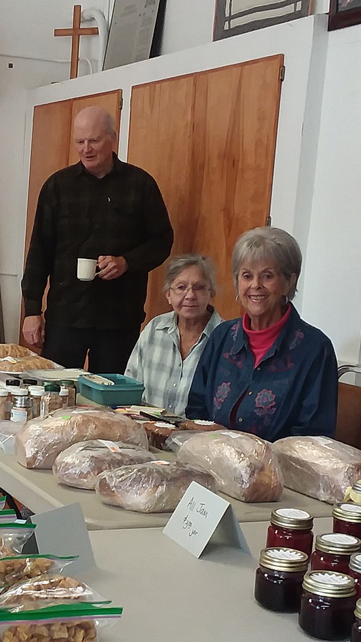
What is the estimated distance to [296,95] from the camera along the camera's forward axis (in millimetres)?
3890

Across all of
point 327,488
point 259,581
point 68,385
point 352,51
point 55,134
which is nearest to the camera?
point 259,581

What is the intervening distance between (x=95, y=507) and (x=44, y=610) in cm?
73

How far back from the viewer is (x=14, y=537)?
128 cm

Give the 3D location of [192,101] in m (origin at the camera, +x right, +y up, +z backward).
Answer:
(0.05, 0.99, -4.52)

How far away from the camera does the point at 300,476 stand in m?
1.98

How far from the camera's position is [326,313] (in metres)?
3.86

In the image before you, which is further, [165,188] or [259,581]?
[165,188]

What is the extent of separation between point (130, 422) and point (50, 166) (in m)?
4.05

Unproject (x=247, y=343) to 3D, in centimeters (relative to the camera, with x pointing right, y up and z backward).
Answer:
(18, -6, -269)

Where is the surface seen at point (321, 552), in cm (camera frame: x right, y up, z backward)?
(18, -30, -128)

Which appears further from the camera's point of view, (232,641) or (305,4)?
(305,4)

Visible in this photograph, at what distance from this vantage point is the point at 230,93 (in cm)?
424

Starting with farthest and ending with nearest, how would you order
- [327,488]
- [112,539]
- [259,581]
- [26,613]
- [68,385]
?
1. [68,385]
2. [327,488]
3. [112,539]
4. [259,581]
5. [26,613]

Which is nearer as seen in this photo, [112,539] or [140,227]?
[112,539]

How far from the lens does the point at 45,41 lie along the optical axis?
6.37 meters

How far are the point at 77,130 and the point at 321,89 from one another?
106 cm

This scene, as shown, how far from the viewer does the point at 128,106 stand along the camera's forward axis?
509cm

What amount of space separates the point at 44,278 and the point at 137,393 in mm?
1994

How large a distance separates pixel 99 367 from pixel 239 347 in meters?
1.83

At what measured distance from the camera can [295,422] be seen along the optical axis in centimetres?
254

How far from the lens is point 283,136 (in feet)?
13.0

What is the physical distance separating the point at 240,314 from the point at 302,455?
228cm
